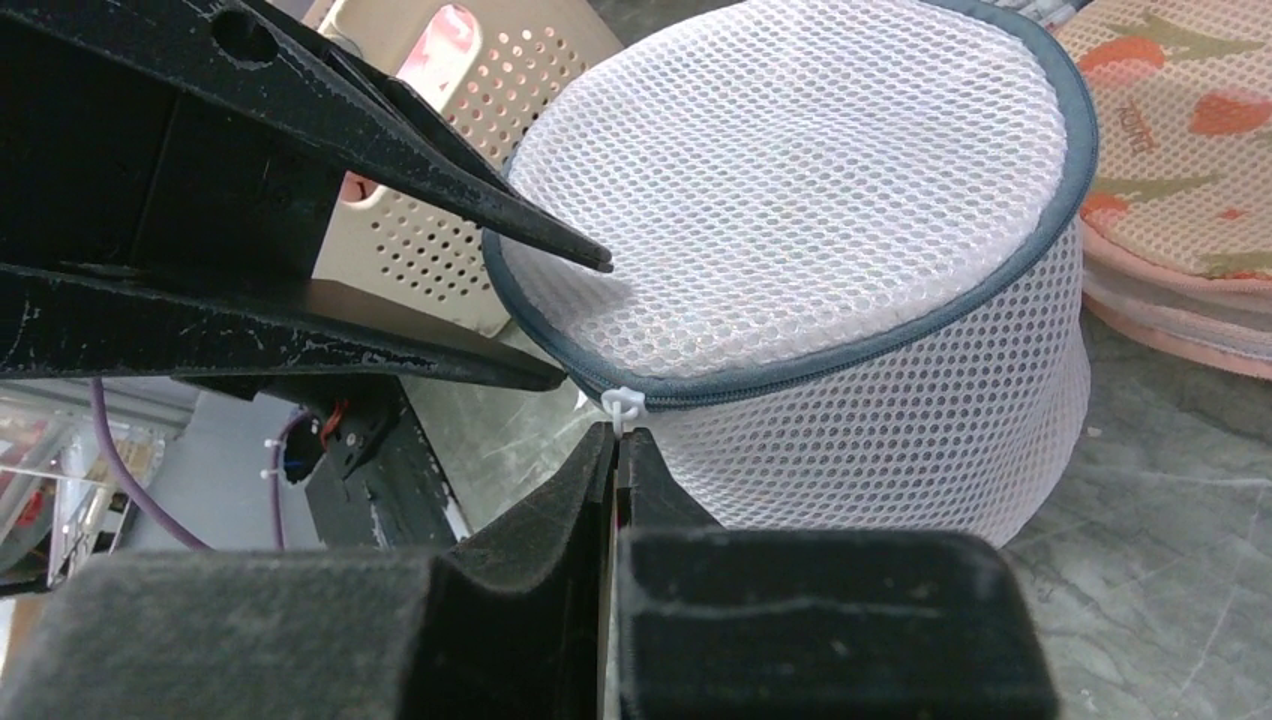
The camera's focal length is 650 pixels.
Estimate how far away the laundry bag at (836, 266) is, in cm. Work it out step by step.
True size ≈ 15.0 cm
Endpoints: (484, 255), (1081, 274)
Apparent size = √((1081 - 484)² + (274 - 255)²) = 597 px
Depth = focal length · true size / apparent size = 650 · 15.0 / 597 = 16.3 cm
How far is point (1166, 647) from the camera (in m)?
0.198
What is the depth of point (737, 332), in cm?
14.4
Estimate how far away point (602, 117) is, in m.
0.194
